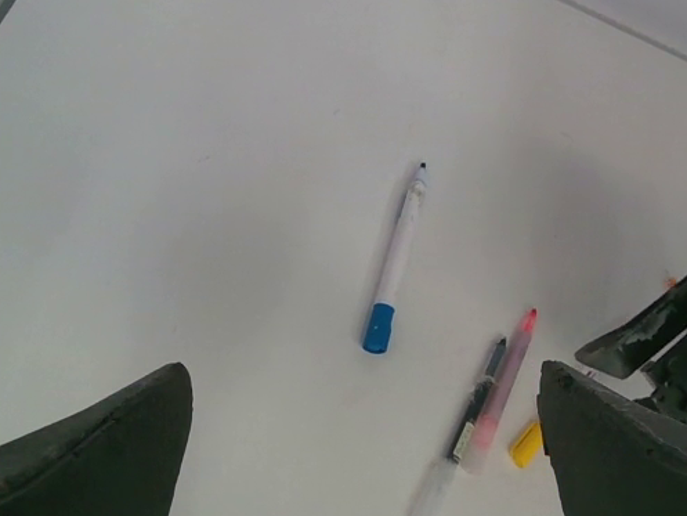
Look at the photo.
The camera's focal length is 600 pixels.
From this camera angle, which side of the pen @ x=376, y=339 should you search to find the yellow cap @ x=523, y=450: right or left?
right
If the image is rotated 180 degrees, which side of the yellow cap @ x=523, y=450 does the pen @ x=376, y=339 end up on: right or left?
right
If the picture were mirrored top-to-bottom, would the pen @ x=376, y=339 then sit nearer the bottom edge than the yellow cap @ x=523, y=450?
yes
